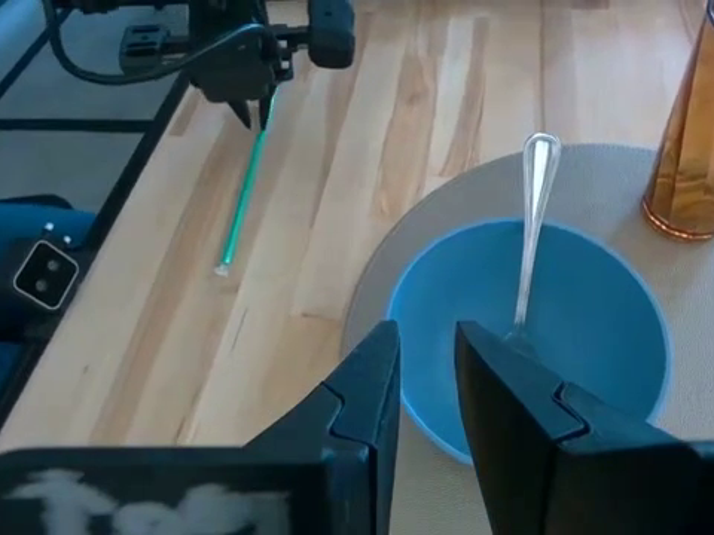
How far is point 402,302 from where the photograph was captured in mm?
281

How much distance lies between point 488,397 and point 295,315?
29.3 cm

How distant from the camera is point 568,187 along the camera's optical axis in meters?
0.384

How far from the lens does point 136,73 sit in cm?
38.0

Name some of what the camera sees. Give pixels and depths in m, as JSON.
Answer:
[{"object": "metal fork", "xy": [530, 223], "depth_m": 0.285}]

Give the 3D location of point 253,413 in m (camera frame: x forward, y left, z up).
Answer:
(0.333, 0.069, -0.099)

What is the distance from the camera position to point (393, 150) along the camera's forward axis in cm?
44.0

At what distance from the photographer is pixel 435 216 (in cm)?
39.3

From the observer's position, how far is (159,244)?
1.397ft

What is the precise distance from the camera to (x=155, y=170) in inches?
18.81

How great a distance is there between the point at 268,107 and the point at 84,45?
7.581ft

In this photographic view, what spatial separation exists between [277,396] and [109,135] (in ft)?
6.192

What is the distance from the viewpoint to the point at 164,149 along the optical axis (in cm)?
49.2

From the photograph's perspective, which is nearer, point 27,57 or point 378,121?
point 378,121

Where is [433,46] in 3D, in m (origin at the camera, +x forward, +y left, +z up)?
(0.512, -0.083, 0.236)

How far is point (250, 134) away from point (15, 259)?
0.730ft

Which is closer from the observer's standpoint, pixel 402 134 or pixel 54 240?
pixel 54 240

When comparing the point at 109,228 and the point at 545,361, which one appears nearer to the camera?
the point at 545,361
